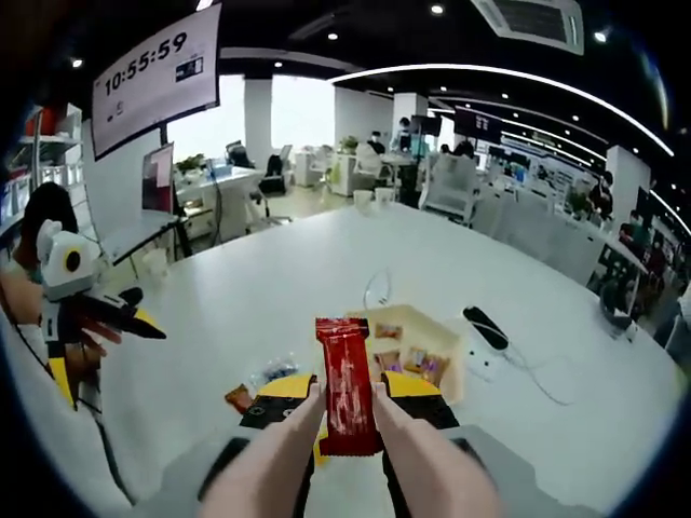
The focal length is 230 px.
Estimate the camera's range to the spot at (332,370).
I'd say 11.8 cm.
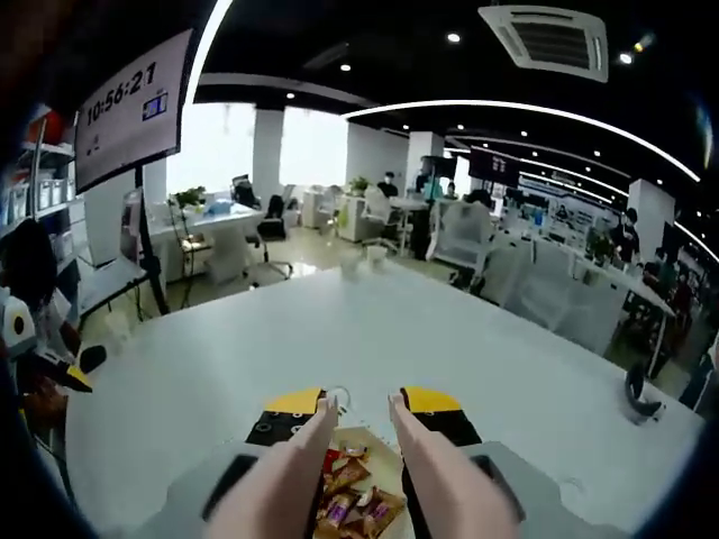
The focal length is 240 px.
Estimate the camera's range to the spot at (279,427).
I'd say 6.7 cm.
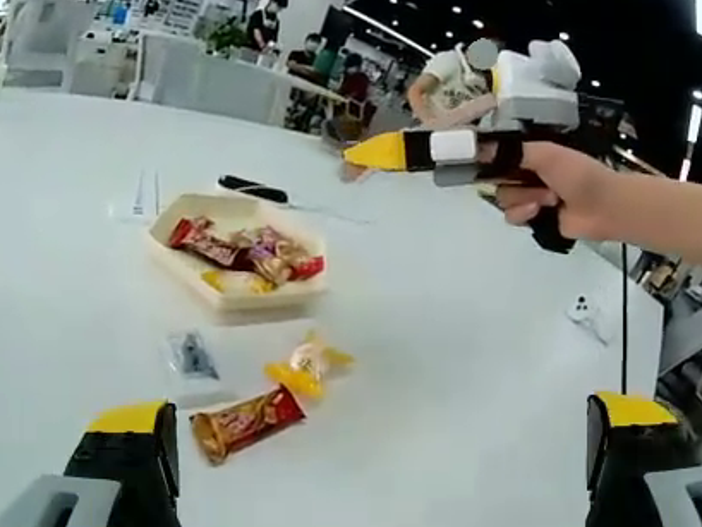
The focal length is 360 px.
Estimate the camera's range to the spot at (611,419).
I'd say 7.9 cm.
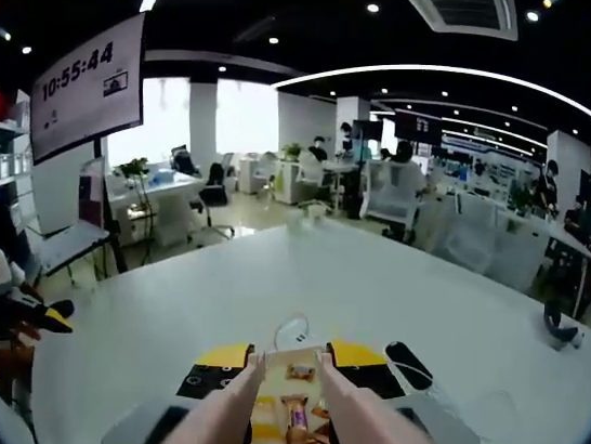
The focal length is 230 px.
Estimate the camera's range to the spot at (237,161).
I'd say 460.8 cm.
